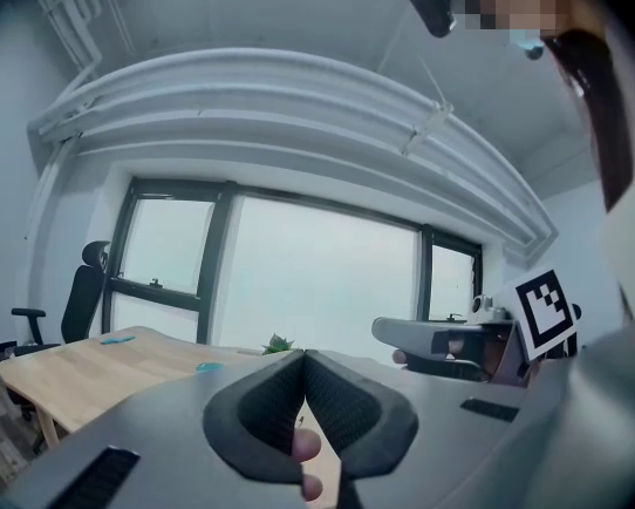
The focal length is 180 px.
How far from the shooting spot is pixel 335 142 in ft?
3.46

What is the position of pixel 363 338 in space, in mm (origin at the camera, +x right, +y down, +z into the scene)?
(369, 645, 1276)

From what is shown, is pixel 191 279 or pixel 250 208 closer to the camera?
pixel 191 279

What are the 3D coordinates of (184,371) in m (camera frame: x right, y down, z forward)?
(-0.468, 0.414, 0.451)

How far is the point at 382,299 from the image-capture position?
1.36 metres

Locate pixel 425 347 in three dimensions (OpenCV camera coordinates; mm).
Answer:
(93, 77, 127)

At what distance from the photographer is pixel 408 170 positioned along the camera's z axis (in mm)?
1207

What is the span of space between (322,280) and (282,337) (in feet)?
1.63

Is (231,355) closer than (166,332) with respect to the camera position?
Yes

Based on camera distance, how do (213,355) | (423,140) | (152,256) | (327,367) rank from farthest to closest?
1. (152,256)
2. (423,140)
3. (213,355)
4. (327,367)

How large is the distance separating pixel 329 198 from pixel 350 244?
38.9 centimetres

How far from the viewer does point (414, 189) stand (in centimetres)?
122.1

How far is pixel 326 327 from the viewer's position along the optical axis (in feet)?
4.03

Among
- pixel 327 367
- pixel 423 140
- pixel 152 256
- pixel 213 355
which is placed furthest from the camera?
pixel 152 256

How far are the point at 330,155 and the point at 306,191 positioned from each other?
0.31 meters

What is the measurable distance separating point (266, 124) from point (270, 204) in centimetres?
55.9

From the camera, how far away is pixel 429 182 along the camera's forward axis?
1262 mm

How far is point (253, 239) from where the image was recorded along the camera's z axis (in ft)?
4.04

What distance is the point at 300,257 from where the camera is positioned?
1.28m

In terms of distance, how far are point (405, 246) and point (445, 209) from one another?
45.5 cm

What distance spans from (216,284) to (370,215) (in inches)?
50.24

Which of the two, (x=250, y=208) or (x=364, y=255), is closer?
(x=250, y=208)

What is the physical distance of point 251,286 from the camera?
1.17 metres
